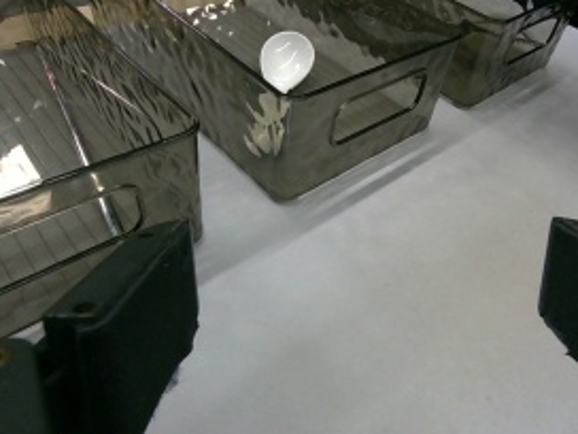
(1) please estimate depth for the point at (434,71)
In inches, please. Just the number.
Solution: 11.7
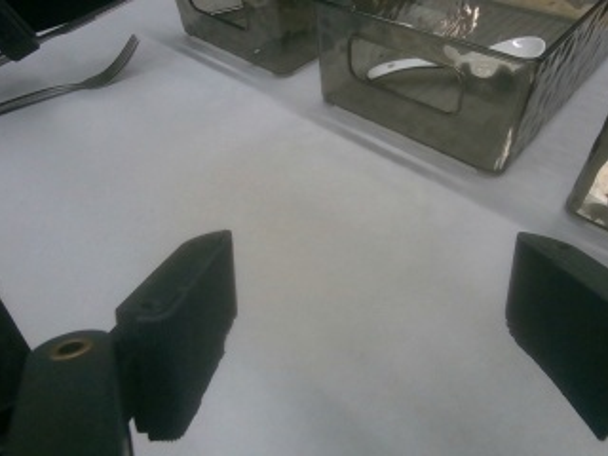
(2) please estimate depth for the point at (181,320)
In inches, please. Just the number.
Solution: 2.8
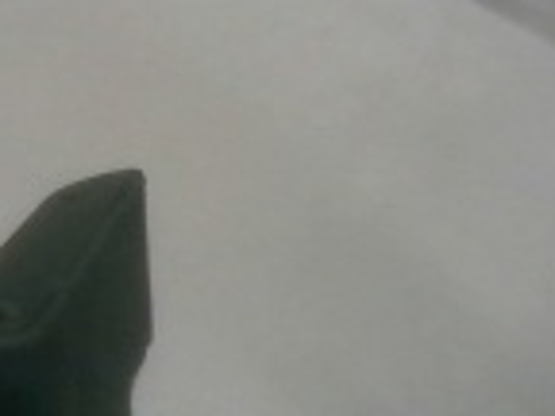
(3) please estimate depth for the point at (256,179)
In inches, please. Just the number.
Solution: 8.2
